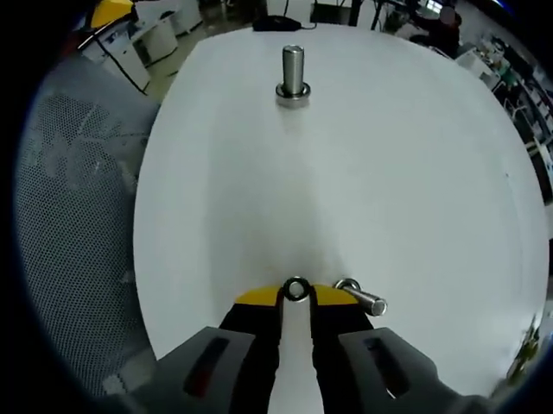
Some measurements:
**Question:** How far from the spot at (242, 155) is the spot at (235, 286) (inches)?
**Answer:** 4.3 inches

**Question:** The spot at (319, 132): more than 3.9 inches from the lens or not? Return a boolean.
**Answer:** true

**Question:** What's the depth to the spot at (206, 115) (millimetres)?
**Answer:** 173 millimetres

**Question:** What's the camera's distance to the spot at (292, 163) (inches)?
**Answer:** 5.9 inches

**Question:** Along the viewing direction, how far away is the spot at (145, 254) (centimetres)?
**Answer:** 12.8 centimetres

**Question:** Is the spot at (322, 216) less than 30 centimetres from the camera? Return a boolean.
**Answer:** true

